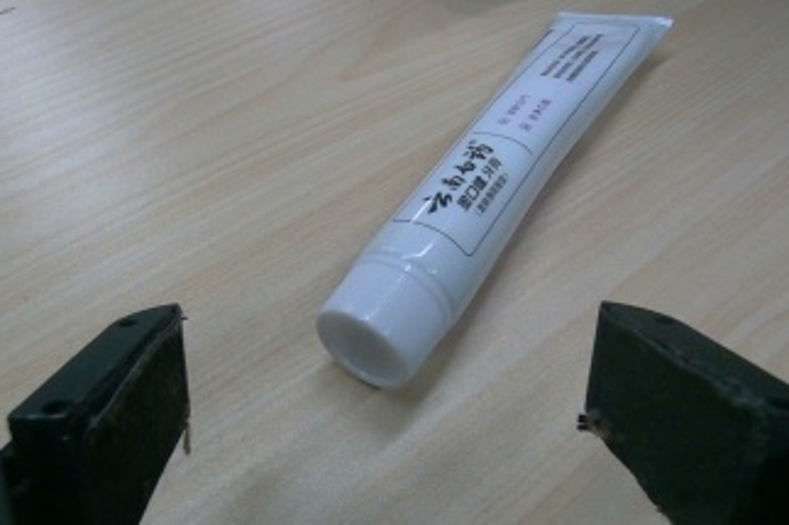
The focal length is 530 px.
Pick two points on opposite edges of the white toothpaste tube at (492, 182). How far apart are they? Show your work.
Actual size ≈ 2.7 cm
Edges: (450, 151), (526, 208)
Apparent size = √((526 − 450)² + (208 − 151)²) = 95 px
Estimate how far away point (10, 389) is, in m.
0.138
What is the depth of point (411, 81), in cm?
21.7
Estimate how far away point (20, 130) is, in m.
0.201
